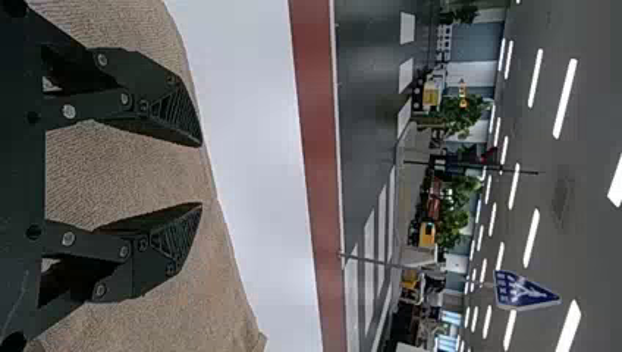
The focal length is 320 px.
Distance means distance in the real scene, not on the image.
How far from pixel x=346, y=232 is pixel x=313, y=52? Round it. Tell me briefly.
Roughly 2.2 m in a straight line.

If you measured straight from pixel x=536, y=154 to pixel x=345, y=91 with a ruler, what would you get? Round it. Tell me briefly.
approx 5.2 m

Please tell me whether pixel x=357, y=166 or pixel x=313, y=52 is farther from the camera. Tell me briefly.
Pixel x=357, y=166 is the more distant one.

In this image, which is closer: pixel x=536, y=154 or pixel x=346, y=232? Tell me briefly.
Pixel x=346, y=232 sits closer.

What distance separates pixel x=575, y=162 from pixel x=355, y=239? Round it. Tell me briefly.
It comes to 3.4 m.

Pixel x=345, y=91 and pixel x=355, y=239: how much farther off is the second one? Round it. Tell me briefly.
Roughly 0.9 m.

